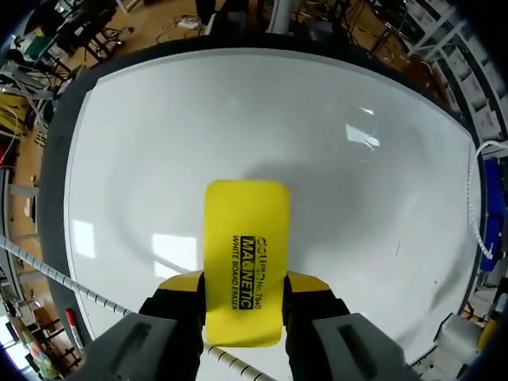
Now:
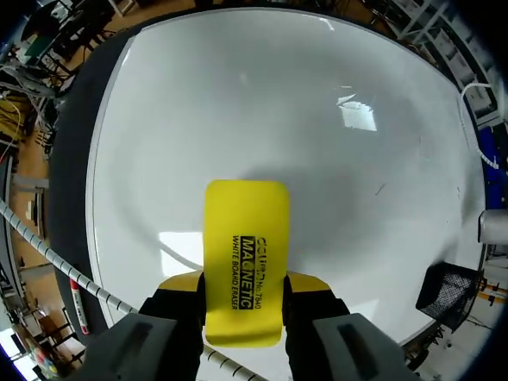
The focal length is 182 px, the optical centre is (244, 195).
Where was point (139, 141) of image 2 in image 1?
[98, 248]
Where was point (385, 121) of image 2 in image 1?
[352, 245]
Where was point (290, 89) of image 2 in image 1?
hidden
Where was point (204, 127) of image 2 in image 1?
[143, 254]
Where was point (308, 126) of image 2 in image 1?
hidden
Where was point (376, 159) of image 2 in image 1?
hidden
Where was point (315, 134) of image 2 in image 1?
hidden
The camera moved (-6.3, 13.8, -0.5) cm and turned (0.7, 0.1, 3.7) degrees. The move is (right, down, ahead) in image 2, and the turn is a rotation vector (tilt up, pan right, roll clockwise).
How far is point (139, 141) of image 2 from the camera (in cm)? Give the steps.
Same point in image 1: (98, 248)
Lens distortion: too large to triangulate
Estimated depth ≈ 16.8 cm
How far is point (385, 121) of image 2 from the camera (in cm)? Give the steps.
Same point in image 1: (352, 245)
Lens distortion: too large to triangulate
Estimated depth ≈ 16.0 cm
